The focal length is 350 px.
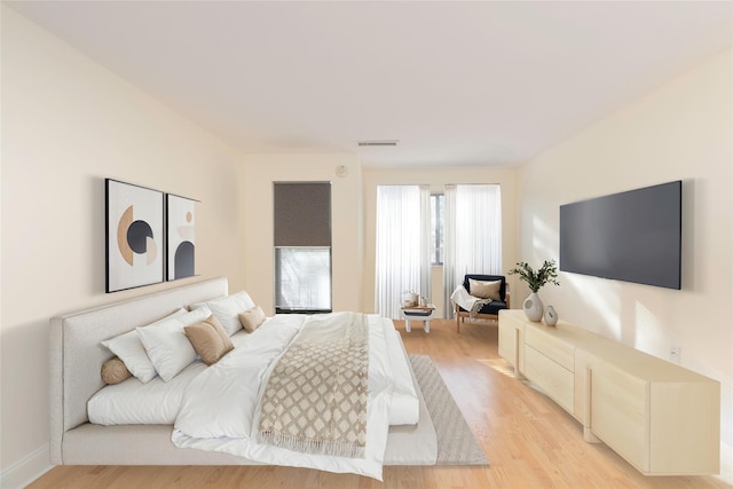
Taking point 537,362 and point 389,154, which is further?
point 389,154

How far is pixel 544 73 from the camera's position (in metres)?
2.61

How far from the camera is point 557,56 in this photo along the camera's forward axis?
237cm

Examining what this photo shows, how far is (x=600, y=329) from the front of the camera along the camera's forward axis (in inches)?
142

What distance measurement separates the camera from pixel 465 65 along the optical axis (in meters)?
2.49

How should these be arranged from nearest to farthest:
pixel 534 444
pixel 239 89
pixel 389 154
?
1. pixel 534 444
2. pixel 239 89
3. pixel 389 154

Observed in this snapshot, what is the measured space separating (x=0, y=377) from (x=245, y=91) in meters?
2.45

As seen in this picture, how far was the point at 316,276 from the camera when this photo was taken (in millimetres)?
5191

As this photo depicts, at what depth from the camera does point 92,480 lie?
2090mm

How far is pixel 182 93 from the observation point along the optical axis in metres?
2.96

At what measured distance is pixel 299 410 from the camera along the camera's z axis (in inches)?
79.9

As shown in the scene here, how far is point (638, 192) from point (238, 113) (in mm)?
3725

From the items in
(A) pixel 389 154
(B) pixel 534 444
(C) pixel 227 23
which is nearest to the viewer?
(C) pixel 227 23

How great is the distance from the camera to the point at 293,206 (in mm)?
5125

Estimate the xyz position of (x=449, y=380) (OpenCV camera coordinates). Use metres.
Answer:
(0.84, 1.39, 3.55)

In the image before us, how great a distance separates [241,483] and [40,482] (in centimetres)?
116

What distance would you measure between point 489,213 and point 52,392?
5849mm

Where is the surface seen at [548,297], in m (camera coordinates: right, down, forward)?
(2.49, 0.72, 4.80)

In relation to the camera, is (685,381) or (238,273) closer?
(685,381)

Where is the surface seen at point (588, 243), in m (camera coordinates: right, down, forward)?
(2.36, -0.01, 3.71)

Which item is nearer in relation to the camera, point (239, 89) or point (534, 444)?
point (534, 444)

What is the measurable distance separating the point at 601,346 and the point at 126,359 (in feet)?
11.1

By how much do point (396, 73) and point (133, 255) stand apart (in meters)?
2.49
